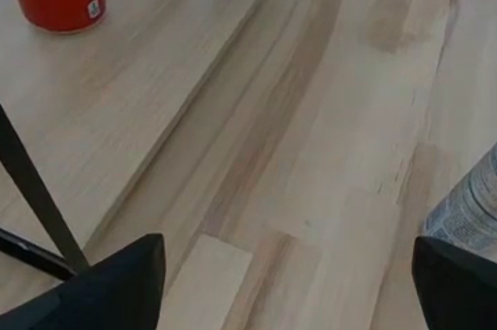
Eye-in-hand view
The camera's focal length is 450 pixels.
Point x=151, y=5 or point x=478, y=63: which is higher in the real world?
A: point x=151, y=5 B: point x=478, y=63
A: point x=151, y=5
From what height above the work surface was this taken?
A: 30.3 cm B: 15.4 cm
A: 30.3 cm
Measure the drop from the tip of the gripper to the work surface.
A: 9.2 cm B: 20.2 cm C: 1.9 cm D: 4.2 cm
B: 20.2 cm
